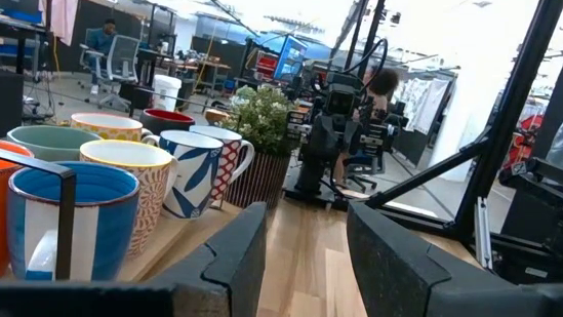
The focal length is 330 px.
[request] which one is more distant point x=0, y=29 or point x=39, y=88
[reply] point x=39, y=88
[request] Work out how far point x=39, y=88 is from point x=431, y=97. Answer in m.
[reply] 5.14 meters
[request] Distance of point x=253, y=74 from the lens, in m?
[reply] 4.76 meters
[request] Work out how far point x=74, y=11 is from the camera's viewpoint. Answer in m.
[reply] 4.45 meters
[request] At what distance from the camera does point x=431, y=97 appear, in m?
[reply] 4.49 meters
